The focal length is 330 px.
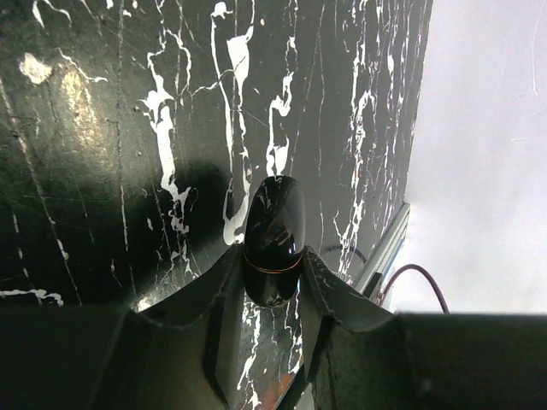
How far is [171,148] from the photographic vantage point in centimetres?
11.9

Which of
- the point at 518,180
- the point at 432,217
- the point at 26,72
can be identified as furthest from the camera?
the point at 432,217

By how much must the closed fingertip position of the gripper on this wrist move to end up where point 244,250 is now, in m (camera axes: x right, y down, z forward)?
(-0.010, -0.002, -0.017)

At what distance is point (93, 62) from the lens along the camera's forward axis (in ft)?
0.296

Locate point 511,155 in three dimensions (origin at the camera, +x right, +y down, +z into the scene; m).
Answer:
(0.375, -0.084, 0.522)

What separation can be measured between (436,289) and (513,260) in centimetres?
26.1

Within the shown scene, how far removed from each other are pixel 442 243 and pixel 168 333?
2.292 ft

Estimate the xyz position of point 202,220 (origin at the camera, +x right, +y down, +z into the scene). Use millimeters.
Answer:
(-31, 5, 142)

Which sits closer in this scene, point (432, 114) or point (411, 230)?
point (432, 114)

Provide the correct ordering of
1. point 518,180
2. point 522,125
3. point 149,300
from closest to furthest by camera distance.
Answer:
point 149,300
point 522,125
point 518,180

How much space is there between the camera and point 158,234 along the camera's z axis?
4.84 inches

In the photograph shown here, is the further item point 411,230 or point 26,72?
point 411,230

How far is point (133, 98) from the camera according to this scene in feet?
0.336

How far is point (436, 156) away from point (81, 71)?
599mm

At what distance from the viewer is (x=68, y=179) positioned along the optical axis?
91 mm

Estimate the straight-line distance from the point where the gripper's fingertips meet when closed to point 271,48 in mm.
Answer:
96

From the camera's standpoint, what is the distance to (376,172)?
374 millimetres

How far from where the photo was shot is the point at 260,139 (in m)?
0.166

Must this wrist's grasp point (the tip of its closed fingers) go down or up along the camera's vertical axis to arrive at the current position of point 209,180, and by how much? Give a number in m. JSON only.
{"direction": "up", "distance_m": 0.031}

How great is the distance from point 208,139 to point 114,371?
11.1 centimetres

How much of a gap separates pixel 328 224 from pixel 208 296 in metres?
0.203

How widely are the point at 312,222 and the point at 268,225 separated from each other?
123mm

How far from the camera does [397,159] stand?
0.459 m

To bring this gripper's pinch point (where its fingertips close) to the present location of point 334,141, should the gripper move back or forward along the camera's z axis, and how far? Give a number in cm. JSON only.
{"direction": "forward", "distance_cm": 10.1}

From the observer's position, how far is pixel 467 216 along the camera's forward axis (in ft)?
1.979

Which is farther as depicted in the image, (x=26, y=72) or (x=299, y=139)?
(x=299, y=139)

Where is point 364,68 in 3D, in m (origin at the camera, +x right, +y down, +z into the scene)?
(0.074, -0.114, 0.272)
